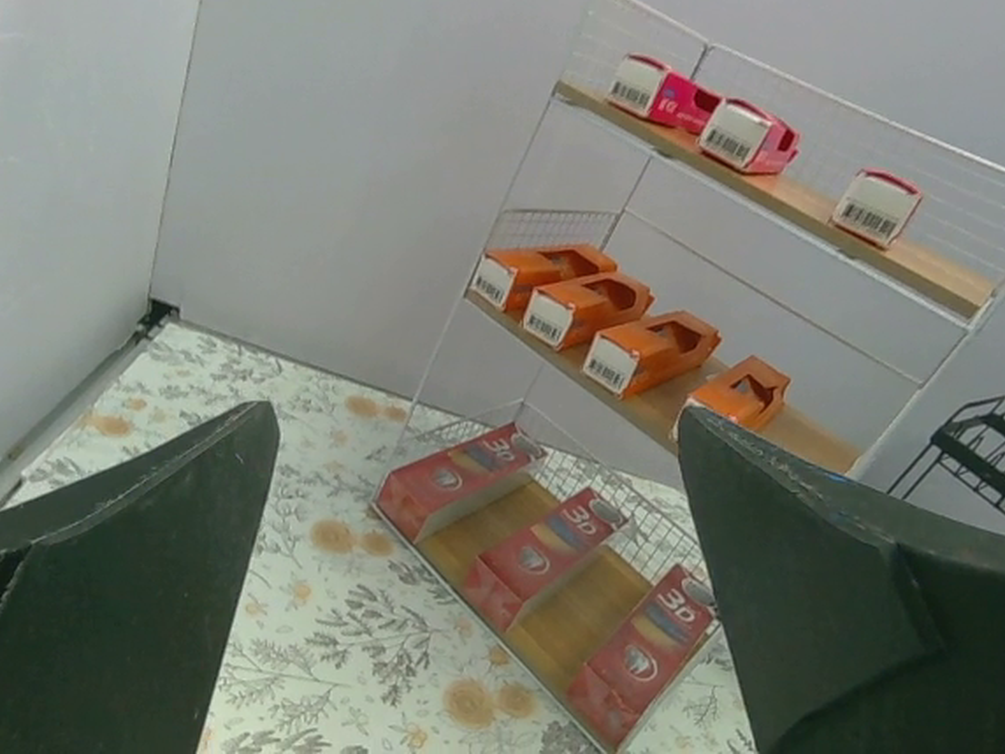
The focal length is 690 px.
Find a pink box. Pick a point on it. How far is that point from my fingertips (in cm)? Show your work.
Where the fingertips would meet: at (475, 422), depth ≈ 14.9 cm
Pink box: at (649, 649), depth ≈ 55.8 cm
Forward = object depth - fingertip depth = 55.8 - 14.9 = 40.9 cm
Right of the fingertips ≈ 13.8 cm
Down from the fingertips ≈ 23.5 cm
Total distance = √(forward² + right² + down²) = √(40.9² + 13.8² + 23.5²) = 49.1 cm
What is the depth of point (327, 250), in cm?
77.8
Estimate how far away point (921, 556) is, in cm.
7.1
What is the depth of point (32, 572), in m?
0.07
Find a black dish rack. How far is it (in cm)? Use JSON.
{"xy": [990, 468], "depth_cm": 64.8}
